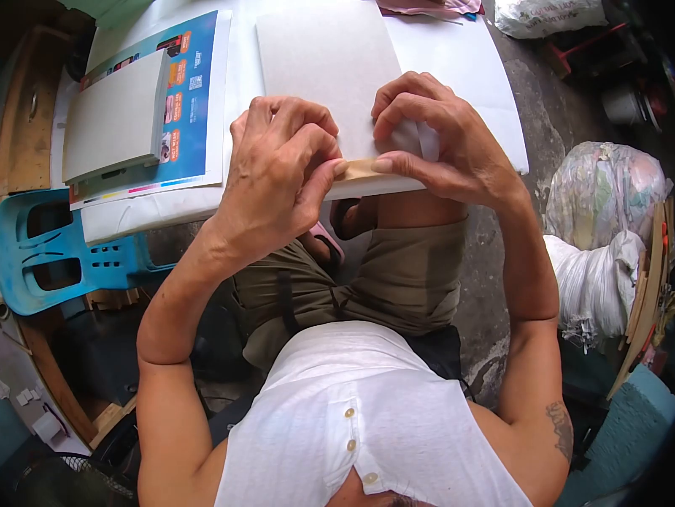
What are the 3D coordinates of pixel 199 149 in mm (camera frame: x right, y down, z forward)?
(-140, -106, 223)

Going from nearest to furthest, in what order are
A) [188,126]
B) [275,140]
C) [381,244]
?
[275,140] < [188,126] < [381,244]

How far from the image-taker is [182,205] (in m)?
0.235

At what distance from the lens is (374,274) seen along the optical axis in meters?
0.440

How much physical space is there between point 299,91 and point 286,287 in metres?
0.335

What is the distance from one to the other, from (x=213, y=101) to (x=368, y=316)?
1.336 ft

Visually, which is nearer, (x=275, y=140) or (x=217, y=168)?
(x=275, y=140)

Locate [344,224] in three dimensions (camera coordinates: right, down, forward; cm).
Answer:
(2.0, -7.7, 68.6)

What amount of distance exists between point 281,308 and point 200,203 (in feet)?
0.910

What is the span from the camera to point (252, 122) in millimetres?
180

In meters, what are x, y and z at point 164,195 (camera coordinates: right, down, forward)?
(-0.187, -0.063, 0.232)

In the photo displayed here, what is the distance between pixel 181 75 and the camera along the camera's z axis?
0.669 ft

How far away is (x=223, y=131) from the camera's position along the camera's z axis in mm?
222

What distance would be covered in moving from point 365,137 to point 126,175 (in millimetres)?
278

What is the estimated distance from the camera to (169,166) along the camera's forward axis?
22.5 centimetres

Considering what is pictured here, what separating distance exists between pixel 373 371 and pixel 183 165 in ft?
1.126

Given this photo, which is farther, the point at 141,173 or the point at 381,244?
the point at 381,244

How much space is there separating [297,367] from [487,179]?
34.7cm

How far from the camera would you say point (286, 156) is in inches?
6.41

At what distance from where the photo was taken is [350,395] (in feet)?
0.847

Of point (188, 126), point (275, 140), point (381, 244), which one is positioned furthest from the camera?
point (381, 244)

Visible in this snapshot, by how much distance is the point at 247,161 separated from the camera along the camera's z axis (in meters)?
0.174

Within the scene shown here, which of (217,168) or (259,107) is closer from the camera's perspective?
(259,107)
